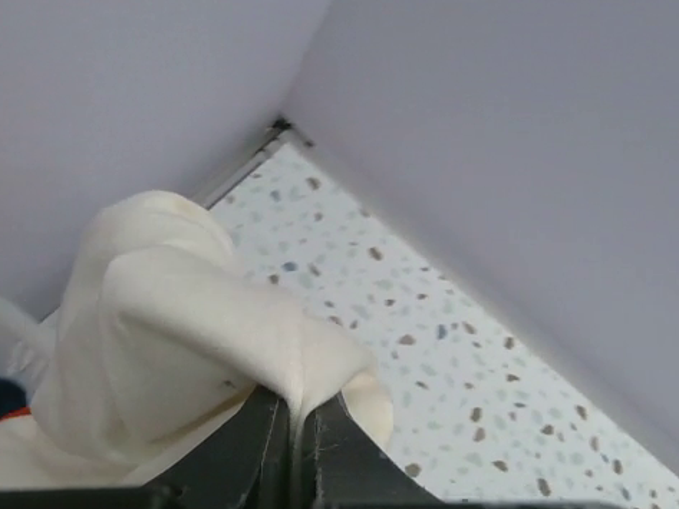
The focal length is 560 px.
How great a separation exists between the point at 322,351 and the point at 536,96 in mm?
504

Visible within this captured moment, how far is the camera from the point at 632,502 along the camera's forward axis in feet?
2.19

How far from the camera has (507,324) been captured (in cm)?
72.3

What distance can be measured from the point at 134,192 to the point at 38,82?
0.740 feet

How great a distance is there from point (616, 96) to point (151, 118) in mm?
407

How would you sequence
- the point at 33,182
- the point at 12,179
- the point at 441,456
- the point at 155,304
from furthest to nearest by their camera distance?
the point at 441,456
the point at 33,182
the point at 12,179
the point at 155,304

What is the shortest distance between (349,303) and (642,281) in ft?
1.06

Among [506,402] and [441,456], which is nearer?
[441,456]

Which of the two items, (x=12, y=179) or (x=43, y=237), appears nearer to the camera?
(x=12, y=179)

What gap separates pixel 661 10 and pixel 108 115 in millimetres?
436

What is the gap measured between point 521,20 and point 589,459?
1.670ft

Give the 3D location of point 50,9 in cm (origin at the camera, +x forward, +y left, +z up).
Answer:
(27.7, 14.2, 12.0)

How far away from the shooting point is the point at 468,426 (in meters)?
0.62

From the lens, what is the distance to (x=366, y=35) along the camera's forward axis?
605 mm

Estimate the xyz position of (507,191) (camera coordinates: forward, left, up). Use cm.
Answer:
(63.0, -18.7, 7.0)

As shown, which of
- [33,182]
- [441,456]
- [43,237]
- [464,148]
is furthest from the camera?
[464,148]

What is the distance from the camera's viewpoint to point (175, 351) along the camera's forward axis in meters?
0.12

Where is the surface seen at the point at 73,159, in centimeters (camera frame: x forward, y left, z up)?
(39.8, 18.9, 6.7)

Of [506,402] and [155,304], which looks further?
[506,402]

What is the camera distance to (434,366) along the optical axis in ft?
2.11

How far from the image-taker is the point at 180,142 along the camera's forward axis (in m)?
0.54

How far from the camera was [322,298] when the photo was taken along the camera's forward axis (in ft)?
2.04

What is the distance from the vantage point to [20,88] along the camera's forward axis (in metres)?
0.30
